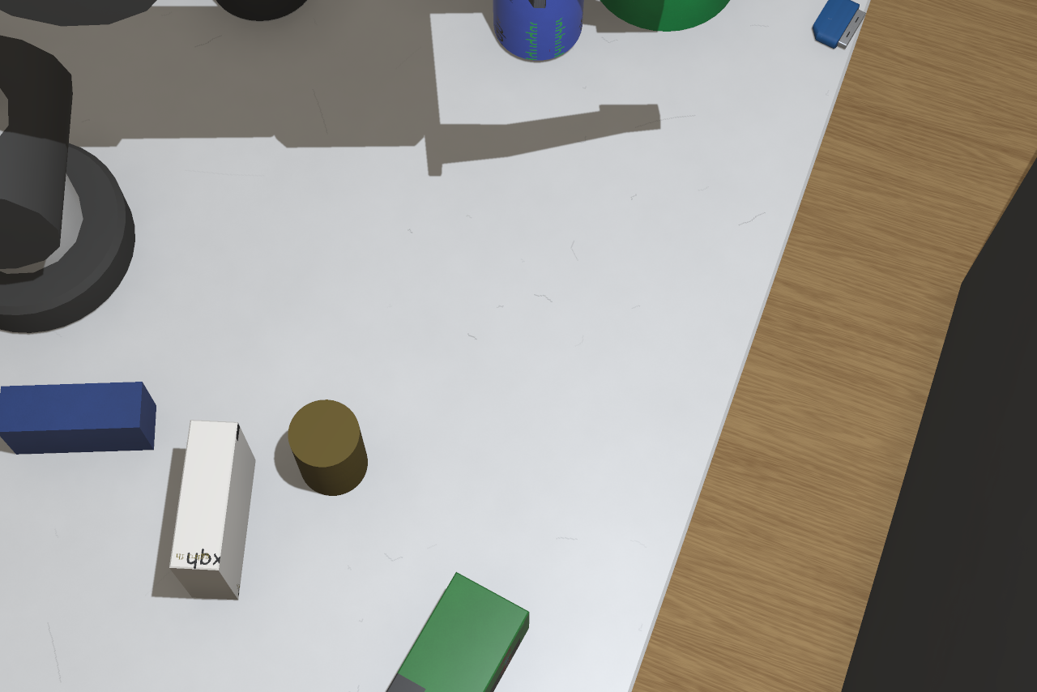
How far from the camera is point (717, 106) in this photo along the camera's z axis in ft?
3.473

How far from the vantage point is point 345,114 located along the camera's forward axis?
1056 mm

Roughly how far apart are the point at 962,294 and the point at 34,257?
104.1 cm

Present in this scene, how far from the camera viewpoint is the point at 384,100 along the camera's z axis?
3.479 ft

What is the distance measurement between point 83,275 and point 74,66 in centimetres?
17.9

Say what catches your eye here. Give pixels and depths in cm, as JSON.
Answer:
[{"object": "block", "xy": [77, 417], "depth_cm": 93.0}, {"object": "box", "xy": [213, 510], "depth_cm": 87.8}]

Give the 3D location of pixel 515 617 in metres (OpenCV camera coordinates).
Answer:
(-0.002, 0.150, 0.882)

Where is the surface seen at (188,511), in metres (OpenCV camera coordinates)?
(-0.183, 0.092, 0.878)

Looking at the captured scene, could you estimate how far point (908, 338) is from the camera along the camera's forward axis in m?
1.666

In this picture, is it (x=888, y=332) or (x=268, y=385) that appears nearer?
(x=268, y=385)

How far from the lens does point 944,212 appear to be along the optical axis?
172.4 centimetres

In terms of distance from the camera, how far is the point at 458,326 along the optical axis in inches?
39.21

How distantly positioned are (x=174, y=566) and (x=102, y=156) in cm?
31.4

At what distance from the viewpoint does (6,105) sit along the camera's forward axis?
873mm

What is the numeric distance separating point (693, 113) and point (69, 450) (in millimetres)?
455

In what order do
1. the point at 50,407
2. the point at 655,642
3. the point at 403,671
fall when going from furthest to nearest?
the point at 655,642 → the point at 50,407 → the point at 403,671

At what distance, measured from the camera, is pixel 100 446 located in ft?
3.131

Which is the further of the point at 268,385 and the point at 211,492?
the point at 268,385
